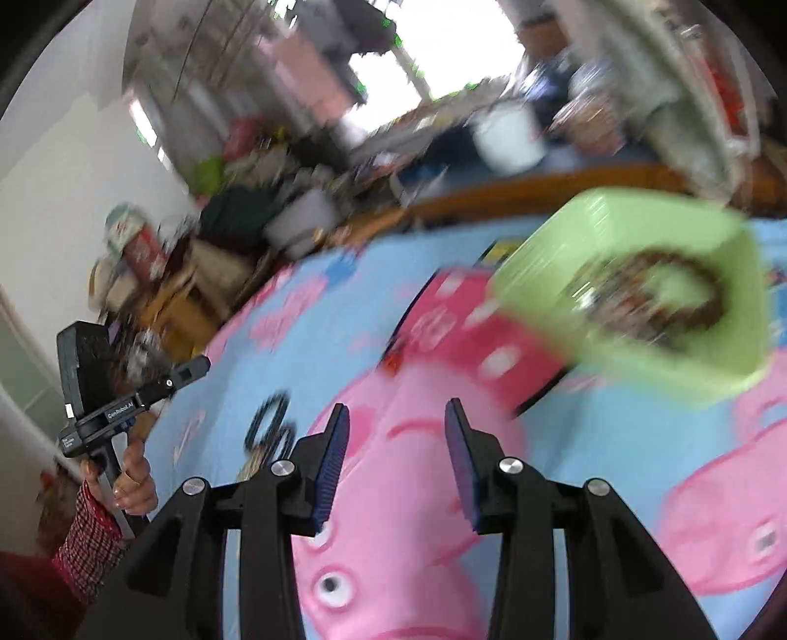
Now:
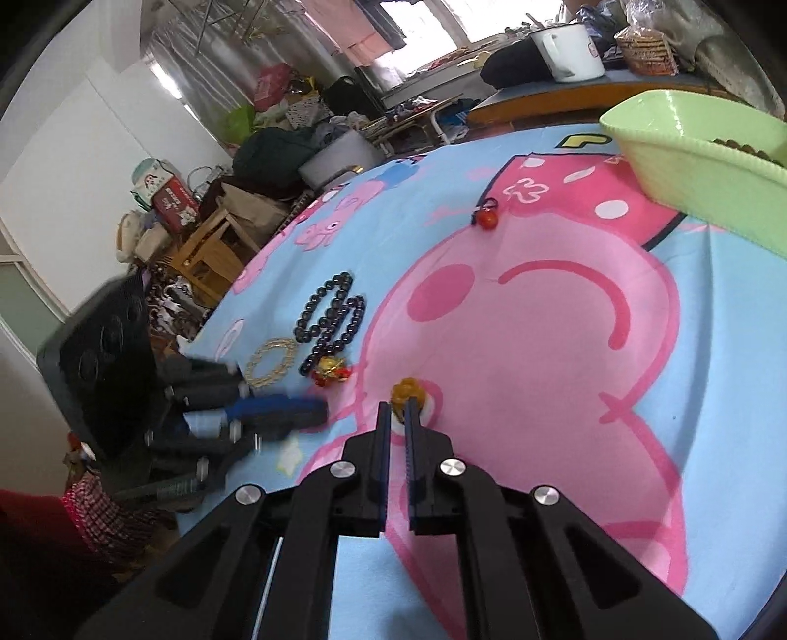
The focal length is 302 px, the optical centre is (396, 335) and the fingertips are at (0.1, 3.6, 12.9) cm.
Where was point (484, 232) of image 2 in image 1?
[390, 376]
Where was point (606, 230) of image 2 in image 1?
[485, 392]
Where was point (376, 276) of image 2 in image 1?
[308, 401]
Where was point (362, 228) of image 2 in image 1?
[302, 336]
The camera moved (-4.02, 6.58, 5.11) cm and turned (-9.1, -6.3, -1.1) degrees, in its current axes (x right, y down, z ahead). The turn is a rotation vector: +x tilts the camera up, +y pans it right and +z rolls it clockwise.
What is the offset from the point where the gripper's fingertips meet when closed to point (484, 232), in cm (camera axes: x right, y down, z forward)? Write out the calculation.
Match in image 1: (390, 376)
Lens distortion: too large to triangulate
Depth by eye ≈ 19.5 cm
Right of the camera ≈ 6.1 cm
Down from the camera ≈ -7.2 cm
Offset = (right, down, depth) - fingertips = (6.1, -7.2, 19.5) - (0.1, 3.6, 12.9) = (6.0, -10.8, 6.6) cm
Is that point where the fingertips would close? no
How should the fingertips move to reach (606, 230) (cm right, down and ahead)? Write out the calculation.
Match in image 1: (485, 392)
Lens distortion: too large to triangulate
Depth by eye ≈ 13.2 cm
Right of the camera ≈ 11.8 cm
Down from the camera ≈ -5.9 cm
Offset = (right, down, depth) - fingertips = (11.8, -5.9, 13.2) - (0.1, 3.6, 12.9) = (11.7, -9.5, 0.3) cm
Is that point where the fingertips would close? no
